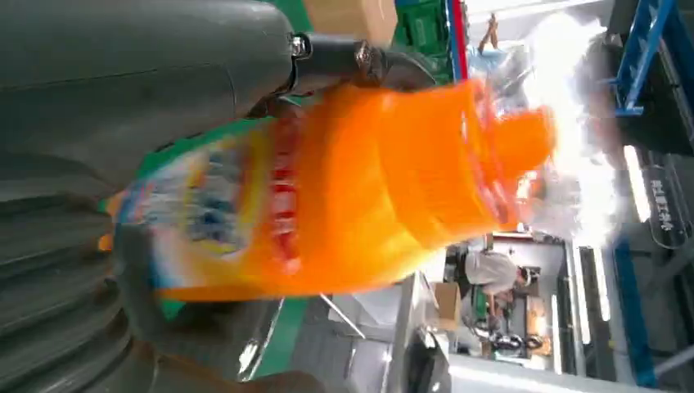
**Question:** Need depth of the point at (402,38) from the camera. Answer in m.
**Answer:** 2.56 meters

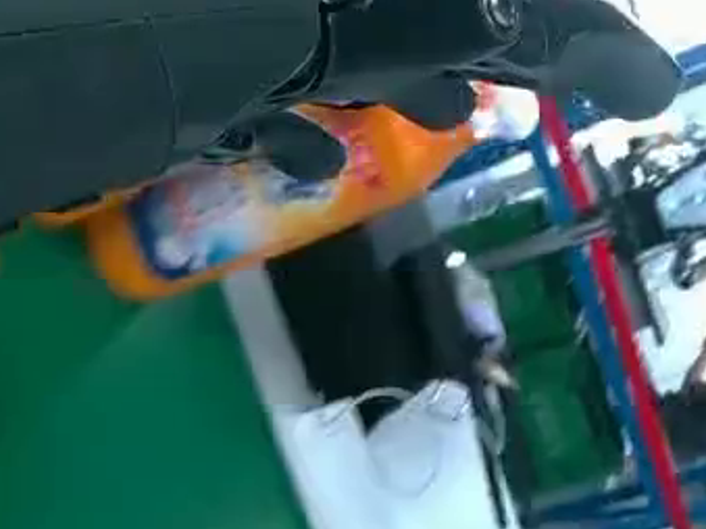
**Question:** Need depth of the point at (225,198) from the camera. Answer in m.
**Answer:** 0.57 meters

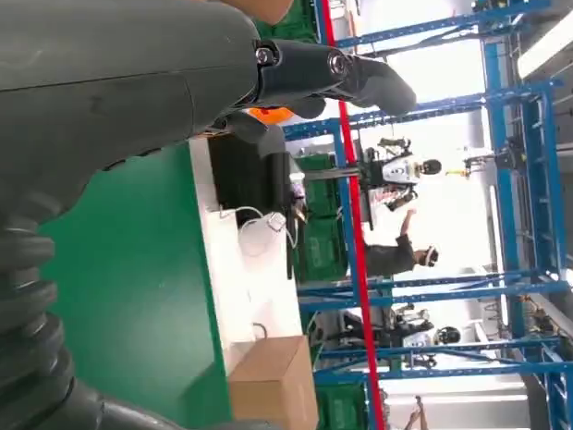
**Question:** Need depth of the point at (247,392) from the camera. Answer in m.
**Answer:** 0.75 meters

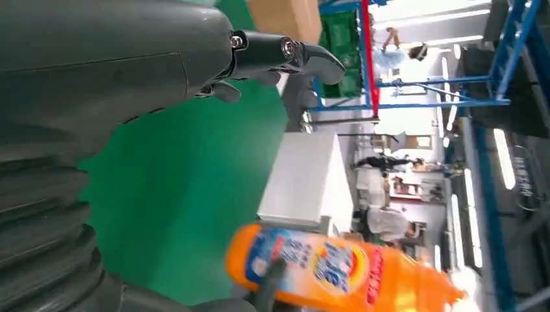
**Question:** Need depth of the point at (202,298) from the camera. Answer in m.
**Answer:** 0.47 meters

